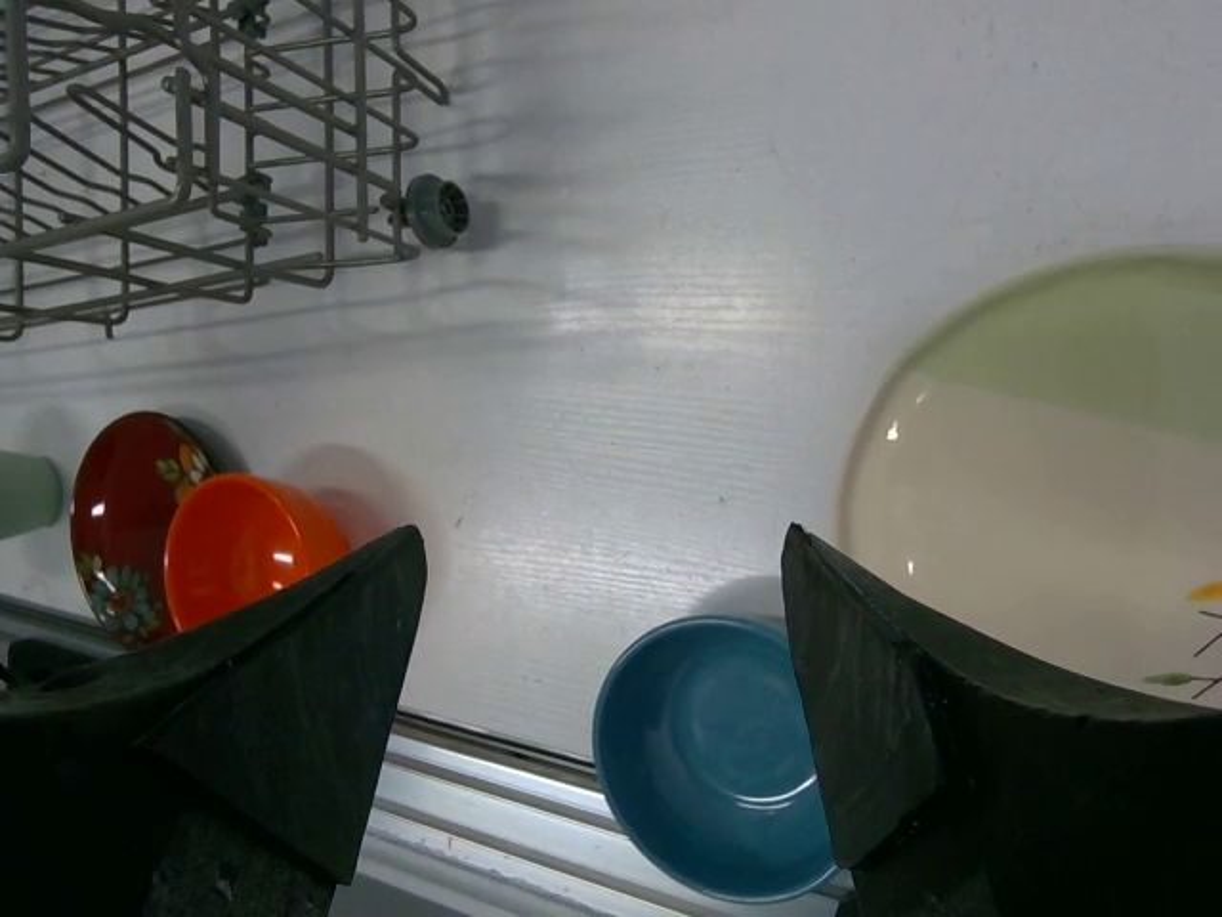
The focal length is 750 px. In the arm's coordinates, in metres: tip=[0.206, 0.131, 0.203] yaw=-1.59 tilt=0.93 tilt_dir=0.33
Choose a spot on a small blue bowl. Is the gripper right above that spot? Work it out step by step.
Small blue bowl: at (701, 740)
Spot straight below the gripper: (809, 489)
Gap right in the image ≈ -0.048 m
Gap up in the image ≈ -0.117 m
Image right, in the arm's axes = (cos(yaw), sin(yaw)) = (cos(-1.59), sin(-1.59)) = (-0.019, -1.000)
Image up, in the arm's axes = (-sin(yaw), cos(yaw)) = (1.000, -0.019)
Move = gap right * image right + gap up * image up = -0.048 * (-0.019, -1.000) + (-0.117) * (1.000, -0.019) = (-0.116, 0.050) m
New position = tip + move = (0.206, 0.131) + (-0.116, 0.050) = (0.090, 0.181) m
Length of the move = sqrt((-0.116)^2 + 0.050^2) = 0.126 m
Lined up (within 0.02 m)? 0.126 >= 0.02, so no
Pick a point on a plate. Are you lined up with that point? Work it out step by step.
Plate: at (1033, 482)
Spot straight below the gripper: (809, 489)
Gap right in the image ≈ 0.088 m
Gap up in the image ≈ 0.005 m
Image right, in the arm's axes = (cos(yaw), sin(yaw)) = (cos(-1.59), sin(-1.59)) = (-0.019, -1.000)
Image up, in the arm's axes = (-sin(yaw), cos(yaw)) = (1.000, -0.019)
Move = gap right * image right + gap up * image up = 0.088 * (-0.019, -1.000) + 0.005 * (1.000, -0.019) = (0.003, -0.088) m
New position = tip + move = (0.206, 0.131) + (0.003, -0.088) = (0.209, 0.043) m
Length of the move = sqrt(0.003^2 + (-0.088)^2) = 0.088 m
Lined up (within 0.02 m)? 0.088 >= 0.02, so no
